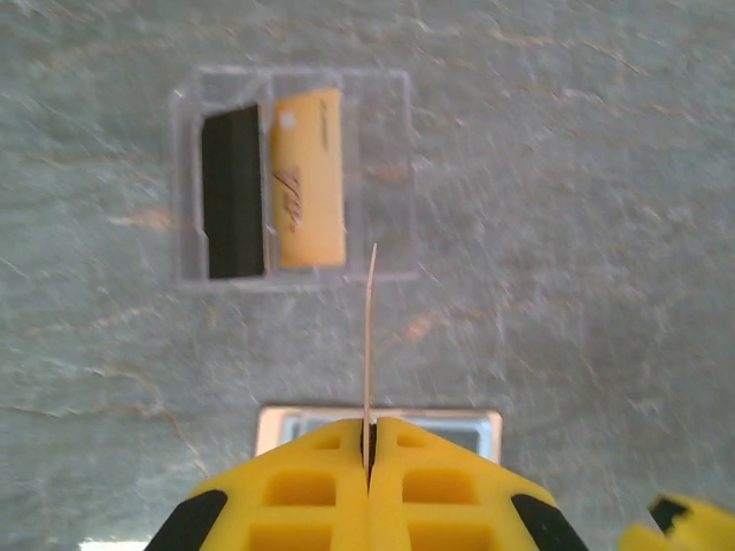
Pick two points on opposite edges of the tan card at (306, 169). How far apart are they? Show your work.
Real span: about 8.5 cm
Edges: (303, 94), (310, 265)
Span in pixels = sqrt((310 - 303)^2 + (265 - 94)^2) = 171 px
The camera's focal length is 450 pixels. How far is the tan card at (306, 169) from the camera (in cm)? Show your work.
Distance from the camera = focal length * real span / span in pixels = 450 * 8.5 / 171 = 22.4 cm
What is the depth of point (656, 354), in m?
0.35
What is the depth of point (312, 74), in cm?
27.2
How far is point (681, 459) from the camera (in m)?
0.35
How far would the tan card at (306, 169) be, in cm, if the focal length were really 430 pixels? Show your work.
Distance from the camera = focal length * real span / span in pixels = 430 * 8.5 / 171 = 21.4 cm
